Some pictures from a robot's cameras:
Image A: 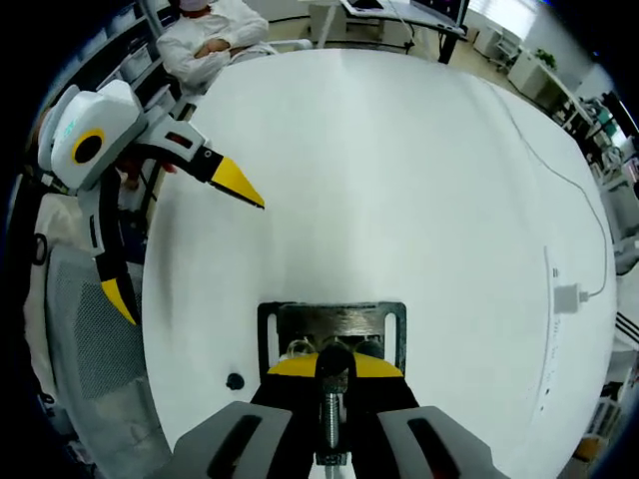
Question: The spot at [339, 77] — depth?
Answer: 10.6 inches

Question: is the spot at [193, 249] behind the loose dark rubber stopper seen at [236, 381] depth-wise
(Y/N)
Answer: Y

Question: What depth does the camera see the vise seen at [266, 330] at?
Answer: 7.1 inches

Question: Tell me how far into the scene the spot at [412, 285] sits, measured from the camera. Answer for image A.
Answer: 7.6 inches

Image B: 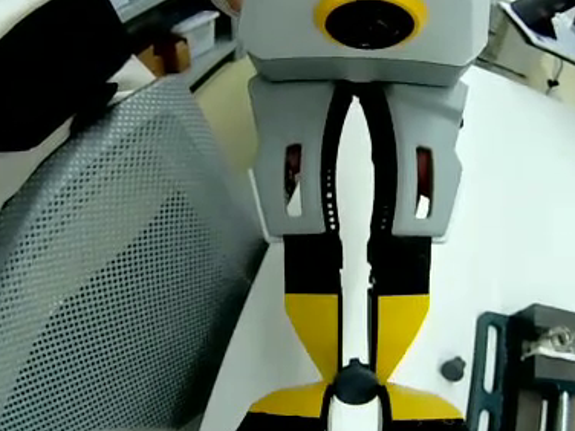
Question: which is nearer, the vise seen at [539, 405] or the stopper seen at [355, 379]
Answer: the stopper

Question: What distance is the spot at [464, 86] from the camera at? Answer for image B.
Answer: 4.2 inches

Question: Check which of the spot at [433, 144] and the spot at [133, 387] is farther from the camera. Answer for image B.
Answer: the spot at [133, 387]

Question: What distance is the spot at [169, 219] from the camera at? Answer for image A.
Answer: 8.5 inches

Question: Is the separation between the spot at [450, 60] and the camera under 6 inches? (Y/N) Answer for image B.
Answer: Y

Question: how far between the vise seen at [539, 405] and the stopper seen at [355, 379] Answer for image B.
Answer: 6.6 inches

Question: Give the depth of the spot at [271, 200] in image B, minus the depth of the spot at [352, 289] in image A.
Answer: -2.8 inches

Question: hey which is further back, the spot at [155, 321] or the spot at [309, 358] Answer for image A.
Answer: the spot at [155, 321]

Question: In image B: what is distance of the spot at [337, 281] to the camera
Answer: 4.7 inches

